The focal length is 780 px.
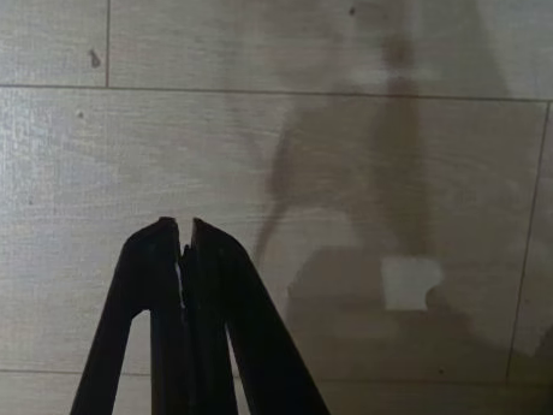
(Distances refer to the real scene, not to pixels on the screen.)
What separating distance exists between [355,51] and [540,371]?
26.0 centimetres

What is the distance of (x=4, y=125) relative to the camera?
0.494 meters

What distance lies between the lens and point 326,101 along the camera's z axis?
53.2 centimetres

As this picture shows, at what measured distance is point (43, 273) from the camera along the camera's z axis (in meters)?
0.513

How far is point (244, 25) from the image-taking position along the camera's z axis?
51.5 centimetres

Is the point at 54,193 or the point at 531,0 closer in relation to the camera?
the point at 54,193

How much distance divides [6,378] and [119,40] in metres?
0.242

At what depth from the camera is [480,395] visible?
0.584 meters

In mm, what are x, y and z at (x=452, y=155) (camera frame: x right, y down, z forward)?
(111, -33, 553)

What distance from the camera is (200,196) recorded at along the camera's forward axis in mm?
526

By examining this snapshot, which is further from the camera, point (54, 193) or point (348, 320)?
point (348, 320)

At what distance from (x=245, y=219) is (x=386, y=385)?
0.516 ft

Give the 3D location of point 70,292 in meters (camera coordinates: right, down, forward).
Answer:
(-0.140, 0.057, 0.519)

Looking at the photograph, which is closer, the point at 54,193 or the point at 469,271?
the point at 54,193

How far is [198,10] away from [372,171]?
0.154 m

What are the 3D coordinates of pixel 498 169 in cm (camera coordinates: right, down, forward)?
(14.1, -2.4, 56.0)

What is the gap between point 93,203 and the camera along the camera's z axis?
51.3 centimetres

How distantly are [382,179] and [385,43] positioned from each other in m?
0.086

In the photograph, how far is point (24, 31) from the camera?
1.604ft

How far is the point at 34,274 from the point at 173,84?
0.157m

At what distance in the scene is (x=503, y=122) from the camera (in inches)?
21.86
